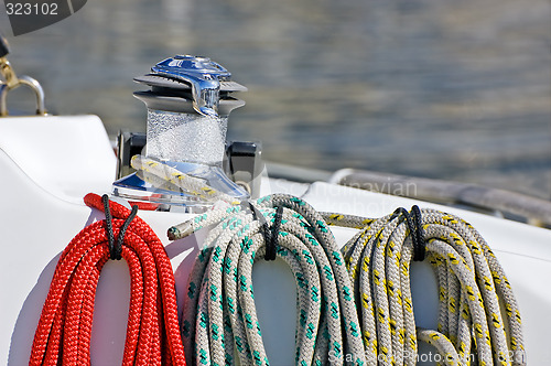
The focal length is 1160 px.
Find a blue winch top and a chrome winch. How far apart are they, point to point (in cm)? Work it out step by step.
Blue winch top: pixel (190, 86), depth ≈ 126.5 cm
Chrome winch: pixel (183, 137), depth ≈ 130.7 cm
Offset across the image ≈ 5.5 cm
Depth offset = 130.7 - 126.5 = 4.2 cm
Straight-line distance = sqrt(offset across the image^2 + depth offset^2) = sqrt(5.5^2 + 4.2^2) = 6.9 cm
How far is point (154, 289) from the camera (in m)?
1.17
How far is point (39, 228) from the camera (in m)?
1.22
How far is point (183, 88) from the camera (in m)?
1.27
